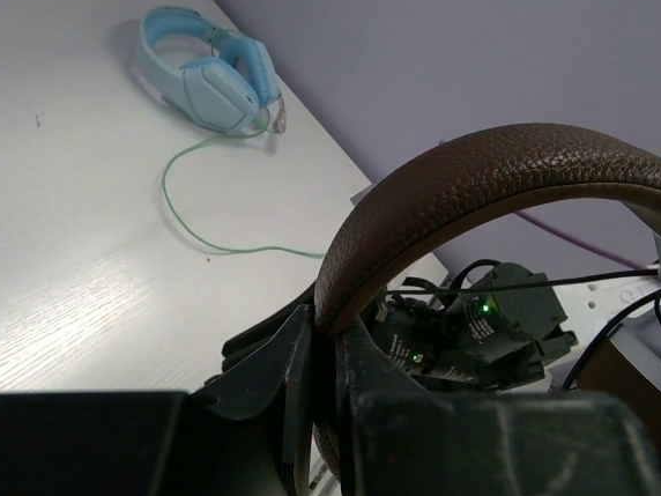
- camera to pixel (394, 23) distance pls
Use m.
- Maybe 0.731 meters.
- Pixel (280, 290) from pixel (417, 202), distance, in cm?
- About 51.1 centimeters apart.
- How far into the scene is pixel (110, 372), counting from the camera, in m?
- That's 0.435 meters.
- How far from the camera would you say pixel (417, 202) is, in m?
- That's 0.106 meters.
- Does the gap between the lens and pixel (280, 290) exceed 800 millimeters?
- No.
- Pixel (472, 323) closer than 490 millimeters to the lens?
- Yes.
